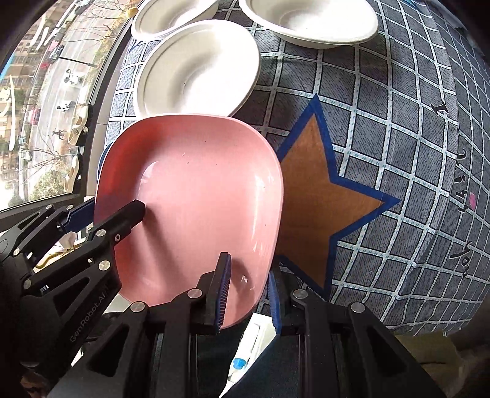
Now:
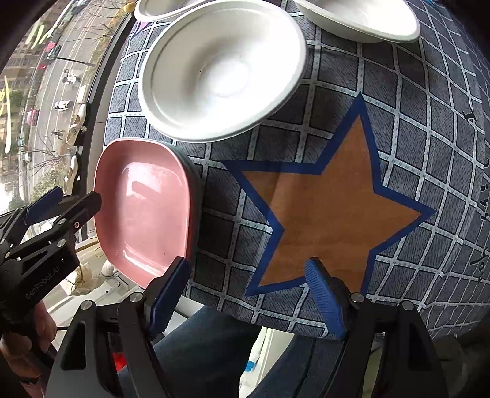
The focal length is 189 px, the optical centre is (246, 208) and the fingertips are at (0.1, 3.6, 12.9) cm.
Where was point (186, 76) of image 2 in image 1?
[172, 88]
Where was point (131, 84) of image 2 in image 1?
[129, 92]
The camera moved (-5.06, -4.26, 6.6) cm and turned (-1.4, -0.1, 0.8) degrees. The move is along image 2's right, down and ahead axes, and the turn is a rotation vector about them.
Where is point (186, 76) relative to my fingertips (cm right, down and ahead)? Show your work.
Same point in image 1: (172, 88)
Lens distortion: too large to triangulate
Estimated depth ~ 13.5 cm
Right of the camera ~ -5.5 cm
Down from the camera ~ -12.0 cm
Offset = (right, down, depth) - fingertips = (-5.5, -12.0, 13.5) - (0.1, 3.6, 12.9) = (-5.6, -15.6, 0.6) cm
Between the fingers? no
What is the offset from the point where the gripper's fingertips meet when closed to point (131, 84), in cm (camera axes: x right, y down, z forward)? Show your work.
Same point in image 1: (129, 92)
Lens distortion: too large to triangulate
Estimated depth ~ 16.0 cm
Right of the camera ~ -14.1 cm
Down from the camera ~ -15.2 cm
Offset = (right, down, depth) - fingertips = (-14.1, -15.2, 16.0) - (0.1, 3.6, 12.9) = (-14.2, -18.8, 3.1) cm
Between the fingers? no
